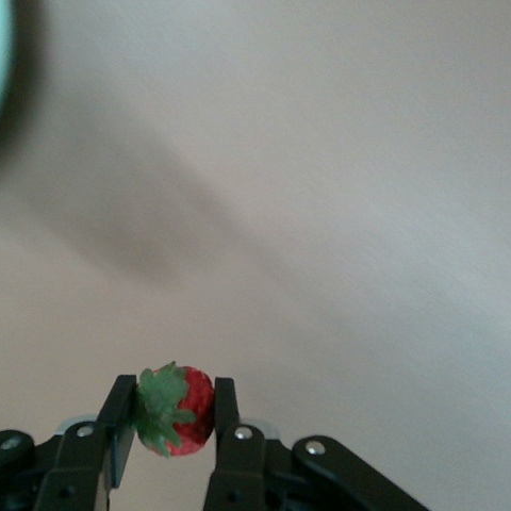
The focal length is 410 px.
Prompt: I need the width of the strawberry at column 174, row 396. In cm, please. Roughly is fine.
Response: 3cm

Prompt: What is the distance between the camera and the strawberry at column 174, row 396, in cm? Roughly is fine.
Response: 14cm

